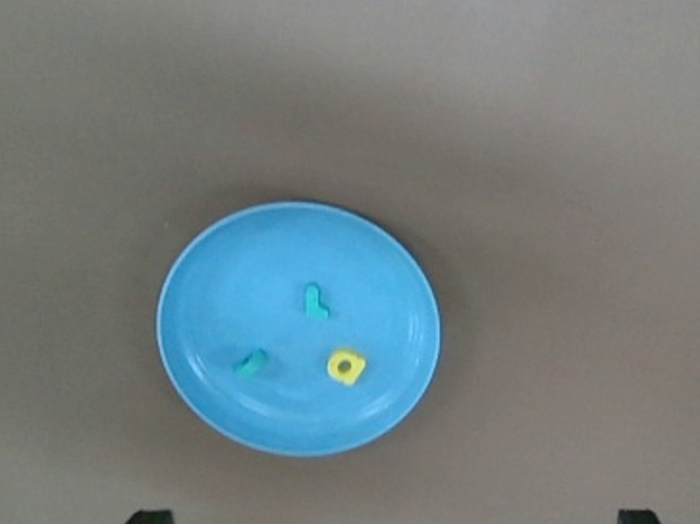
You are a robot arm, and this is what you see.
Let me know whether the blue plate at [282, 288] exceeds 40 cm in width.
No
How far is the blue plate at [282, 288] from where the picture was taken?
It's about 54 cm away.
